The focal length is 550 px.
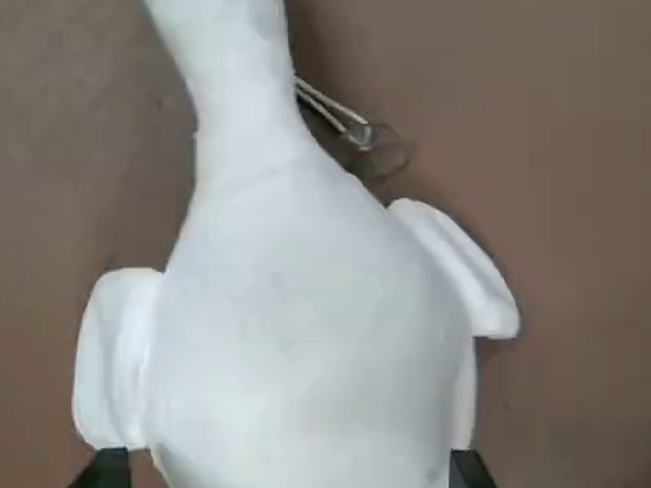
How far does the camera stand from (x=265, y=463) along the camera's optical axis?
150 mm

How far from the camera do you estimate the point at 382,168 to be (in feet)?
0.719

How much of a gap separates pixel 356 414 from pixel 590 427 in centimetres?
12.2

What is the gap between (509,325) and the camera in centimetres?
19.8

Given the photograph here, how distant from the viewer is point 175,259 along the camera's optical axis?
0.539 feet

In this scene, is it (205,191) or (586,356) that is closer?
(205,191)

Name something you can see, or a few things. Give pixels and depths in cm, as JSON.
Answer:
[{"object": "goose", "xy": [281, 374], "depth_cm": 15.2}]

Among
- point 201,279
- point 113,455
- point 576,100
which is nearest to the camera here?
point 113,455

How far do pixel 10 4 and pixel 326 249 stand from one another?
0.171 meters

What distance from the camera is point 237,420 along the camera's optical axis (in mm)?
151

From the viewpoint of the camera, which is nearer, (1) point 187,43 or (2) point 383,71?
(1) point 187,43

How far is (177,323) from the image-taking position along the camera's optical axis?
0.159 metres

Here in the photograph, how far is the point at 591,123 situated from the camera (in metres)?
0.215

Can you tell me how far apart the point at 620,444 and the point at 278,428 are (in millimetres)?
155

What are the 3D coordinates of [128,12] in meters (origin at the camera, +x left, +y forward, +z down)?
(0.078, 0.220, -0.092)

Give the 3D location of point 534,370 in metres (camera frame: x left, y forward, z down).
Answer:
(-0.085, 0.222, 0.052)

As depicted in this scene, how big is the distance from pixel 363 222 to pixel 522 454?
13.0 cm

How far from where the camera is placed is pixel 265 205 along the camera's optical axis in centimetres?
16.1
